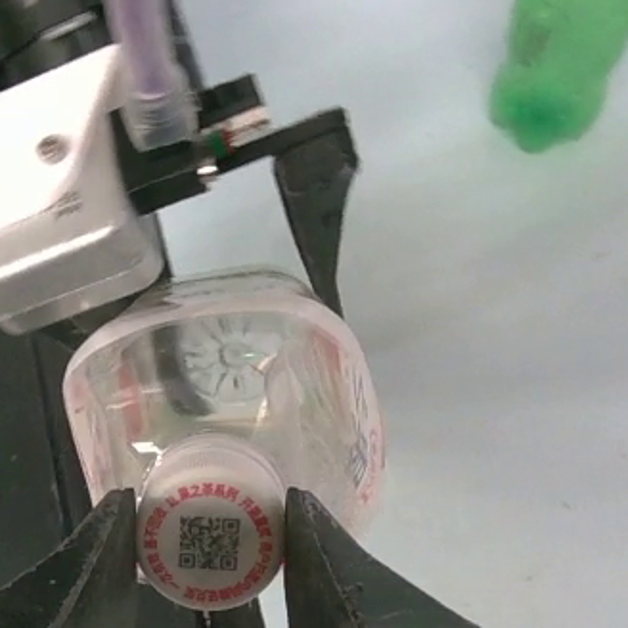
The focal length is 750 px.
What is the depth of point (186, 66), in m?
0.21
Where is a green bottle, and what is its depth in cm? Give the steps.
Position in the image: (575, 41)
Opposite edges: (509, 26), (616, 62)
Span in pixels = sqrt((616 - 509)^2 + (62 - 26)^2) = 113 px
Physical span ≈ 5.7 cm
Distance = focal length * physical span / span in pixels = 750 * 5.7 / 113 = 37.8 cm
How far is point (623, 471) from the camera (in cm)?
37.7
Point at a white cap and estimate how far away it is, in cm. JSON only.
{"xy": [211, 544], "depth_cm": 13.9}
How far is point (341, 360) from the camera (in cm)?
18.6
